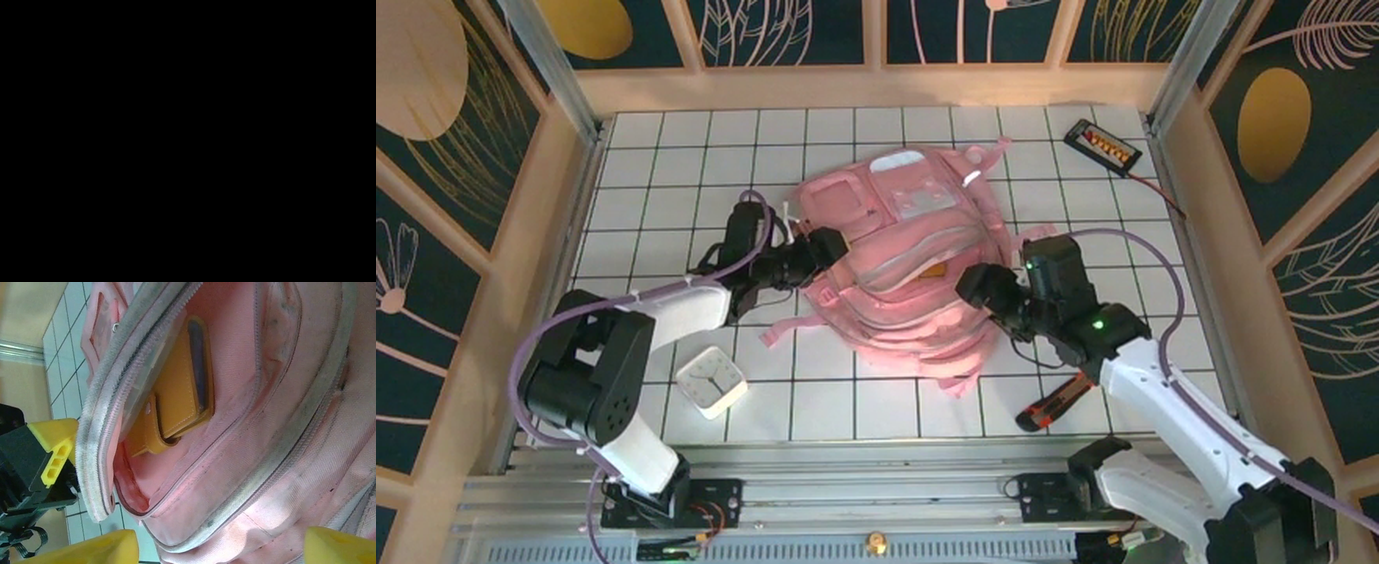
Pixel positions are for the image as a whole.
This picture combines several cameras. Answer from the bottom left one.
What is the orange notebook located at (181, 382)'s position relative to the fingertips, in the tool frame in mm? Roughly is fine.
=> left: 22 millimeters, up: 34 millimeters, forward: 97 millimeters
